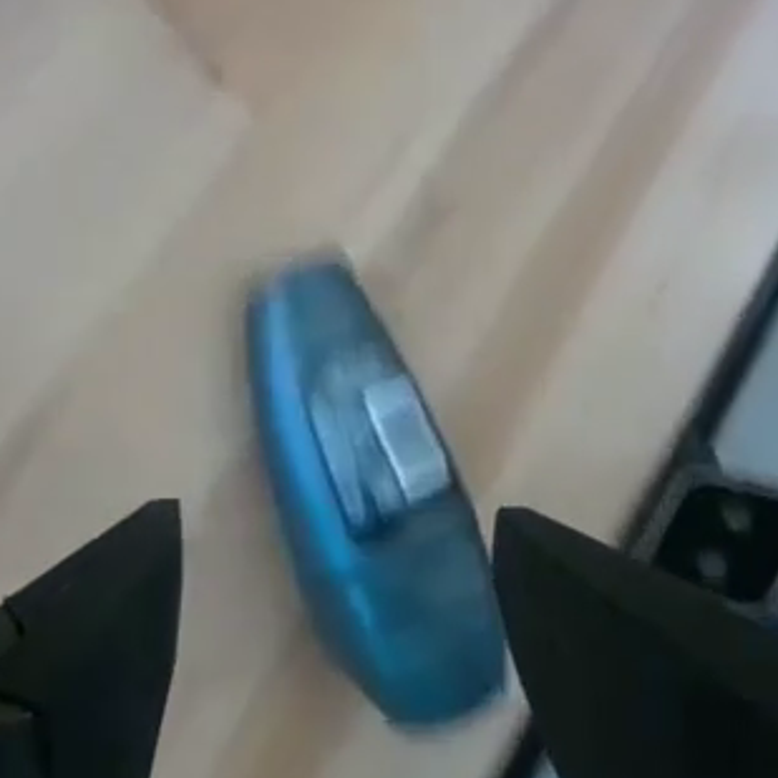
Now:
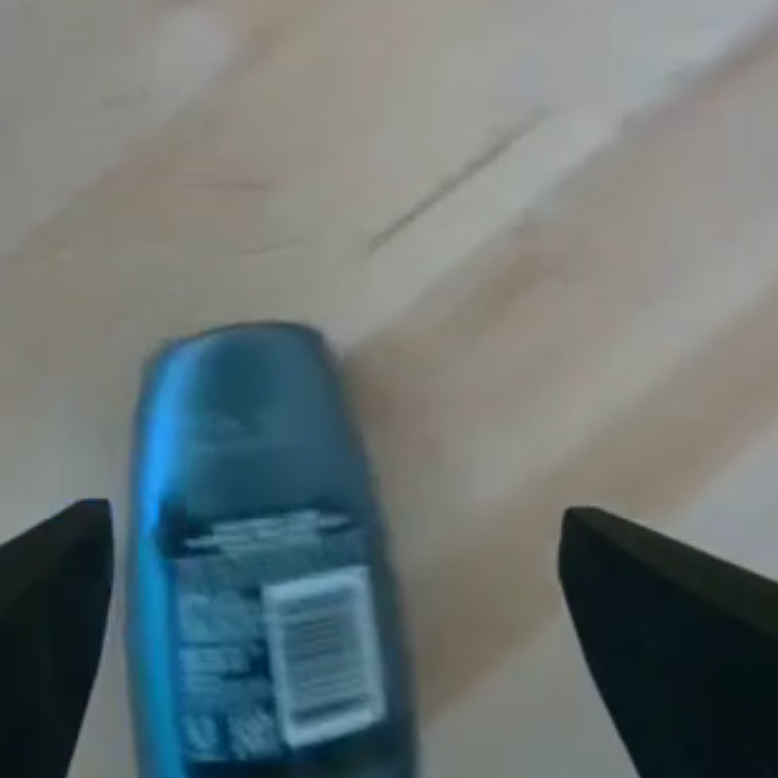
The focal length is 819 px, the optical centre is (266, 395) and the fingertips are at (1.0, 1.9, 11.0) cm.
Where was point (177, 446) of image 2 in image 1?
[290, 339]
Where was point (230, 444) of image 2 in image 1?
[317, 333]
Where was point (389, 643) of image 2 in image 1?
[433, 432]
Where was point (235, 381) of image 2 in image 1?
[311, 300]
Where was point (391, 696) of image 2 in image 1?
[448, 462]
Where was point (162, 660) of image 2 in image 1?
[311, 463]
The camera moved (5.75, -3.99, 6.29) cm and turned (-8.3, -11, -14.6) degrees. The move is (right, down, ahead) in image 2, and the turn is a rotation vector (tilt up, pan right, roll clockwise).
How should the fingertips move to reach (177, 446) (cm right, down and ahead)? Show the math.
Same point in image 1: (290, 339)
Lens distortion: small
Corrected for the turn = (290, 339) rotated by (8.3, 11, 14.6) degrees = (481, 245)
Shift in x = 481 - 177 = 304 px
Pixels from centre = 481 - 266 = 215 px
Depth = (focal length × move right - pixels from centre × move ahead) / shift = (819 × 5.75 - 215 × 6.29) / 304 = (4709.25 - 1352.35) / 304 = 3356.9 / 304 = 11.0 cm
Right of the camera = (x - centre x) × depth / focal length = (177 - 266) × 11.0 / 819 = -1.2 cm
Down from the camera = (y - centre y) × depth / focal length = (446 - 395) × 11.0 / 819 = 0.7 cm
From the fingertips = (right, down, depth) - fingertips = (-1.2, 0.7, 11.0) - (1.0, 1.9, 11.0) = (-2.2, -1.2, 0.0) cm
Between the fingers? maybe
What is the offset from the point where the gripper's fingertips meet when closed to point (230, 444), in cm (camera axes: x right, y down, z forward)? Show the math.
Same point in image 1: (317, 333)
Lens distortion: small
Corrected for the turn = (317, 333) rotated by (8.3, 11, 14.6) degrees = (511, 245)
Shift in x = 511 - 230 = 281 px
Pixels from centre = 511 - 266 = 245 px
Depth = (focal length × move right - pixels from centre × move ahead) / shift = (819 × 5.75 - 245 × 6.29) / 281 = (4709.25 - 1541.05) / 281 = 3168.2 / 281 = 11.3 cm
Right of the camera = (x - centre x) × depth / focal length = (230 - 266) × 11.3 / 819 = -0.5 cm
Down from the camera = (y - centre y) × depth / focal length = (444 - 395) × 11.3 / 819 = 0.7 cm
From the fingertips = (right, down, depth) - fingertips = (-0.5, 0.7, 11.3) - (1.0, 1.9, 11.0) = (-1.5, -1.2, 0.3) cm
Between the fingers? maybe
